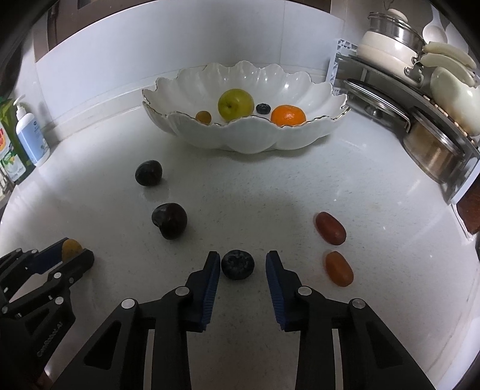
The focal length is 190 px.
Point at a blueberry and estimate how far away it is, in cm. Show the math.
Pixel: (237, 263)
Endpoints: (237, 249), (237, 280)
Size in the image = 280 - 249 = 31 px
True size ~ 2.1 cm
Distance = focal length * true size / size in the image = 190 * 2.1 / 31 = 12.9 cm
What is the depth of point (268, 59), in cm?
33.2
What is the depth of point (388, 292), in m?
0.111
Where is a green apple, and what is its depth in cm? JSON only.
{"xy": [235, 103], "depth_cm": 20.7}
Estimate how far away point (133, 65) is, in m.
0.251
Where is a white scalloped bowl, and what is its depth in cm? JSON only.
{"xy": [172, 106], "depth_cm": 23.7}
